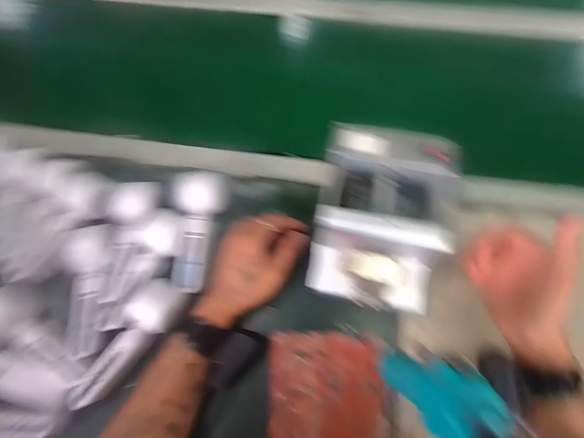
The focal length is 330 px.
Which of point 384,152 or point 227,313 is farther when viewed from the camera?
point 227,313

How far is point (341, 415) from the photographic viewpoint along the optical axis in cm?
37.0

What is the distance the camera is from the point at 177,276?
428 millimetres

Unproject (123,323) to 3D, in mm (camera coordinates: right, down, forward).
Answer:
(-213, 132, 418)

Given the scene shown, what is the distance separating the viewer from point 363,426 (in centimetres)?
36.4

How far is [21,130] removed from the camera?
48.5 centimetres

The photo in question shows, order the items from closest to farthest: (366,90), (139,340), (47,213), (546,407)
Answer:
(546,407) < (139,340) < (47,213) < (366,90)

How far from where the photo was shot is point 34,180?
1.542 feet

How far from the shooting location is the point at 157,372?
38.3 centimetres

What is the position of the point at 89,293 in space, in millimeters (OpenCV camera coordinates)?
(-261, 96, 426)

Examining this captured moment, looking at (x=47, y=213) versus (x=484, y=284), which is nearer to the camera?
(x=484, y=284)

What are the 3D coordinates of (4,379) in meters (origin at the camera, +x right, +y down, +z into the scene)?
(-0.354, 0.198, 0.407)

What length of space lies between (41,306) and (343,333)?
1.303 ft

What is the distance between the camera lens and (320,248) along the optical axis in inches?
15.26

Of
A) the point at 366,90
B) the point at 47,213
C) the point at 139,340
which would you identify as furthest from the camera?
the point at 366,90

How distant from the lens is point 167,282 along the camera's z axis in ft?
1.414

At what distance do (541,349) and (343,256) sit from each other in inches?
8.54

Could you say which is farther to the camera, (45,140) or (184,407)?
(45,140)

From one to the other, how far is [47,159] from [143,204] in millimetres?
176

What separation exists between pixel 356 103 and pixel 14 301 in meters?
0.612

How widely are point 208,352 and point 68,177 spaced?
12.66 inches

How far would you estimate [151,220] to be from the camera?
45.5cm

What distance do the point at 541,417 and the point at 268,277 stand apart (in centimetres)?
32.2
